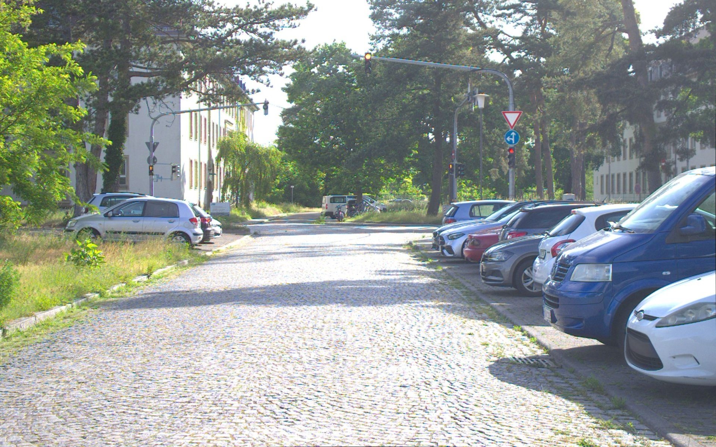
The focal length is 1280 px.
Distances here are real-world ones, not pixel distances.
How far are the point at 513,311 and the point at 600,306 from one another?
575cm

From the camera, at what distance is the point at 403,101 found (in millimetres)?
77210

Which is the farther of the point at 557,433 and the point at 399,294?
the point at 399,294

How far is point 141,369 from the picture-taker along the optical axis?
11.4 m

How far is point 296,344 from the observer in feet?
43.3

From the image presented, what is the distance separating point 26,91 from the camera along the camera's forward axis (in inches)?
1313

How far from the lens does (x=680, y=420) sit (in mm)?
9274

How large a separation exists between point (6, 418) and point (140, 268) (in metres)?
15.1

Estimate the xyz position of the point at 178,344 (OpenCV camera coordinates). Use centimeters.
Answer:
(-184, 129, 1323)

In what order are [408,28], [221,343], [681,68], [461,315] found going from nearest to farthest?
[221,343] < [461,315] < [681,68] < [408,28]

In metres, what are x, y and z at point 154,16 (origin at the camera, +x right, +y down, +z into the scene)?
(-8.22, -8.25, 52.33)

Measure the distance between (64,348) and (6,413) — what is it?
4.08 meters

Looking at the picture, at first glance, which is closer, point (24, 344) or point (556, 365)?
point (556, 365)

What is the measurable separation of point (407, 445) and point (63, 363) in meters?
5.03

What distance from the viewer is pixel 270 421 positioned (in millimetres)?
8866

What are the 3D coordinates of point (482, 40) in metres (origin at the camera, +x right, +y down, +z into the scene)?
(7.32, -10.25, 73.63)

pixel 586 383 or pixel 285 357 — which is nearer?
pixel 586 383

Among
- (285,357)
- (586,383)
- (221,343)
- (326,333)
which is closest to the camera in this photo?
(586,383)

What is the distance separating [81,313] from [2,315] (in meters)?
2.50

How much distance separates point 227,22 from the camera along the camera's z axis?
185 ft

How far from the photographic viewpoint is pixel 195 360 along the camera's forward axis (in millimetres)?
11852

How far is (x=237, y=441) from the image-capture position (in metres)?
7.96

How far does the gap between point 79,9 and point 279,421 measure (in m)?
44.1
